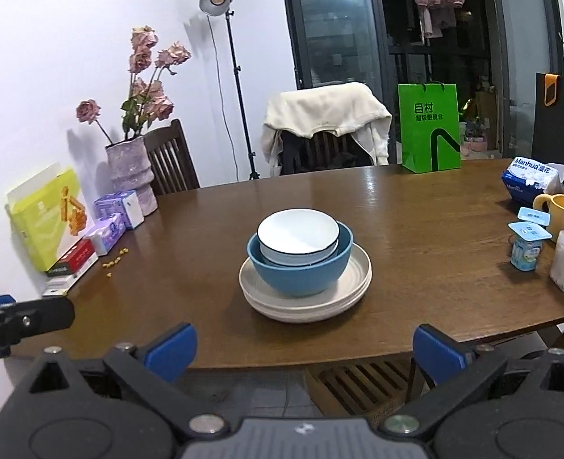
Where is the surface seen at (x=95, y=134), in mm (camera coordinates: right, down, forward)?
(-622, -318, 950)

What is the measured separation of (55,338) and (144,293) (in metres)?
0.213

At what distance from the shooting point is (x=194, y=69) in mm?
1918

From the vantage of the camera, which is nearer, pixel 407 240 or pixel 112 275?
pixel 407 240

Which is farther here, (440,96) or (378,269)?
(440,96)

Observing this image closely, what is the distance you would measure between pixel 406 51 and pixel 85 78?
3.663 m

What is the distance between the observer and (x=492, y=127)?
3.619 meters

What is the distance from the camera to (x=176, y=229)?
87.2 cm

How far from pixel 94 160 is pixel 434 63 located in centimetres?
418.2

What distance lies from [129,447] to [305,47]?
2558mm

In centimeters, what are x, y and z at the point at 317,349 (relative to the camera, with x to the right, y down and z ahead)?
(4.6, 15.7, 41.4)

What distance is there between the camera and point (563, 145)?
564mm

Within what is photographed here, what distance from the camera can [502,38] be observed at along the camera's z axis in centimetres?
197.8

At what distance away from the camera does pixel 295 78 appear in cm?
223.4

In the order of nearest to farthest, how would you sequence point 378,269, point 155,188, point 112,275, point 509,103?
point 378,269
point 112,275
point 155,188
point 509,103

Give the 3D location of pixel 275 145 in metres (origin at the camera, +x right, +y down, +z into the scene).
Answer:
(-0.040, -0.462, 1.798)

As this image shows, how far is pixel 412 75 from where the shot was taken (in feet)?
12.067

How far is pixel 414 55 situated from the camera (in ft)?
11.622

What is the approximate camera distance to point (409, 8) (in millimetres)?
2921

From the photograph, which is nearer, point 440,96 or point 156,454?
point 156,454

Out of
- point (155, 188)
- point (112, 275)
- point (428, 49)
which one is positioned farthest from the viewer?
point (428, 49)

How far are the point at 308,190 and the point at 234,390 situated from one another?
878 millimetres

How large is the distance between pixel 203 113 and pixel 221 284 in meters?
1.745
